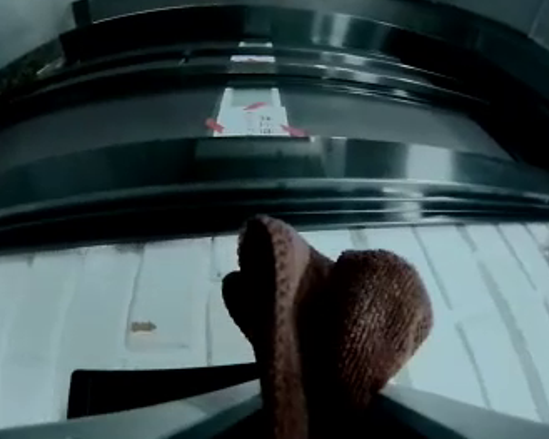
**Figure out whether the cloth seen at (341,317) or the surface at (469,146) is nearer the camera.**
The cloth seen at (341,317)

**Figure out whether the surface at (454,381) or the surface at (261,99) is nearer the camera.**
The surface at (454,381)

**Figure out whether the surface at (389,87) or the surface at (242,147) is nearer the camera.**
The surface at (242,147)

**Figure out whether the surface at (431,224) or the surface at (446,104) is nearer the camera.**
The surface at (431,224)

